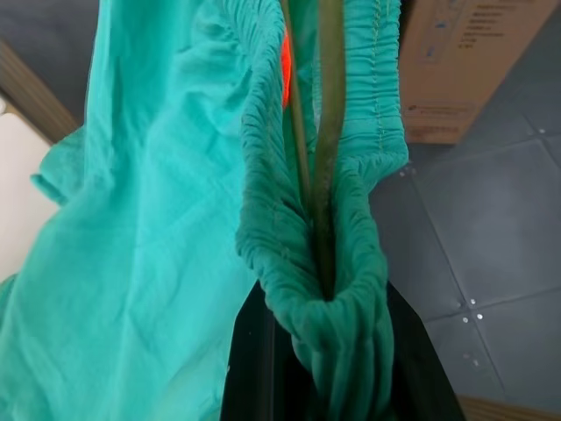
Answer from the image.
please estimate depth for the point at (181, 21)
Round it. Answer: Looks like 0.17 metres.
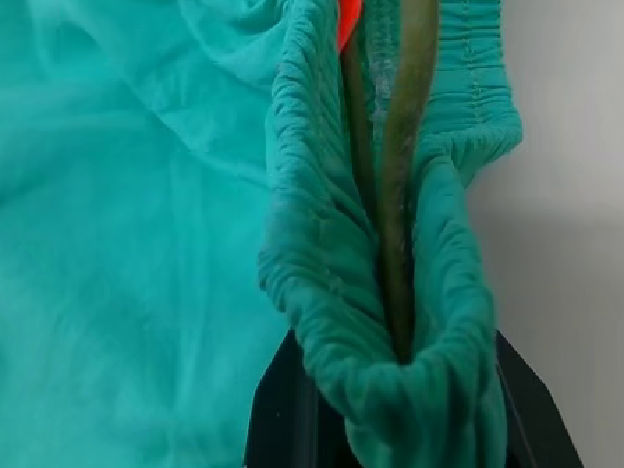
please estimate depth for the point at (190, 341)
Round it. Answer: Looks like 0.11 metres.
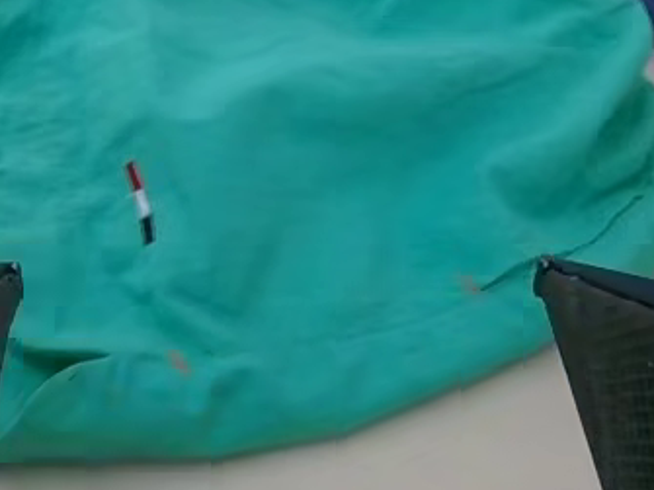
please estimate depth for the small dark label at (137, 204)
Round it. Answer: Looks like 0.24 metres.
